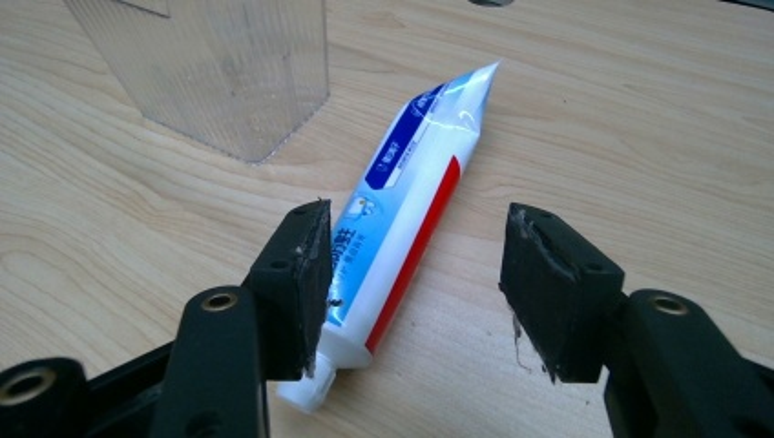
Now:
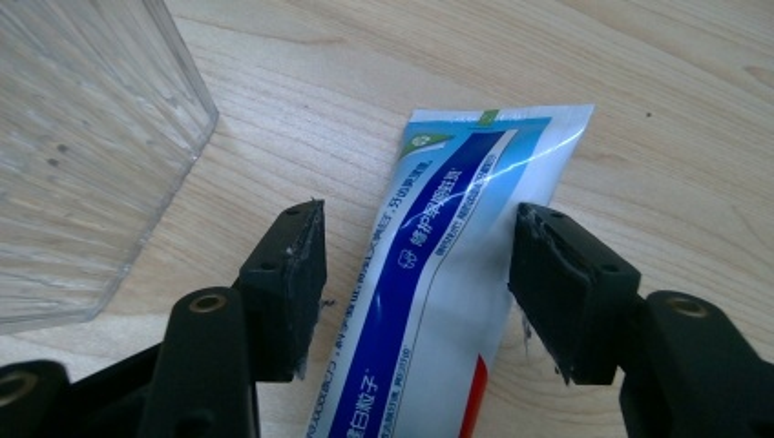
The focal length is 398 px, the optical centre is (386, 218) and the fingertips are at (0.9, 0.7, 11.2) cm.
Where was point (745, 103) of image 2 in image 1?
[625, 98]
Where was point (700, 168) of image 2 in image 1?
[599, 123]
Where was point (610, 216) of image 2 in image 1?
[542, 140]
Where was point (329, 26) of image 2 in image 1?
[387, 65]
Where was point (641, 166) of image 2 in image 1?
[562, 121]
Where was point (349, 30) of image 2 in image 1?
[396, 67]
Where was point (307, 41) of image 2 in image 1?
[375, 71]
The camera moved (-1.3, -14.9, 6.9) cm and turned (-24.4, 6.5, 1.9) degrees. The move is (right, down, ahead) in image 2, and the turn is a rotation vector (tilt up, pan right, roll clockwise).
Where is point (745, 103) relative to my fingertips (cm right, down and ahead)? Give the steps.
Same point in image 1: (625, 98)
Lens distortion: small
Without the rotation = (625, 98) rotated by (24.4, -6.5, -1.9) degrees = (612, -122)
Shift in y = -122 − 103 = -225 px
Pixels from centre = -122 − 218 = -340 px
Depth = (focal length × move down − pixels from centre × move ahead) ÷ shift = (398 × (-14.9) − (-340) × 6.9) ÷ (-225) = (-5930.2 − (-2346)) ÷ (-225) = -3584.2 ÷ (-225) = 15.9 cm
Right of the camera ≈ 14.5 cm
Down from the camera ≈ -4.7 cm
From the fingertips = (right, down, depth) − fingertips = (14.5, -4.7, 15.9) − (0.9, 0.7, 11.2) = (13.6, -5.4, 4.7) cm
Between the fingers? no
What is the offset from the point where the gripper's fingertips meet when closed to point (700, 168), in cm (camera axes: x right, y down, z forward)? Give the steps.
Same point in image 1: (599, 123)
Lens distortion: small
Without the rotation = (599, 123) rotated by (24.4, -6.5, -1.9) degrees = (577, -86)
Shift in y = -86 − 168 = -254 px
Pixels from centre = -86 − 218 = -304 px
Depth = (focal length × move down − pixels from centre × move ahead) ÷ shift = (398 × (-14.9) − (-304) × 6.9) ÷ (-254) = (-5930.2 − (-2097.6)) ÷ (-254) = -3832.6 ÷ (-254) = 15.1 cm
Right of the camera = (x − centre x) × depth ÷ focal length = (700 − 386) × 15.1 ÷ 398 = 11.9 cm
Down from the camera = (y − centre y) × depth ÷ focal length = (168 − 218) × 15.1 ÷ 398 = -1.9 cm
From the fingertips = (right, down, depth) − fingertips = (11.9, -1.9, 15.1) − (0.9, 0.7, 11.2) = (11.0, -2.6, 3.9) cm
Between the fingers? no
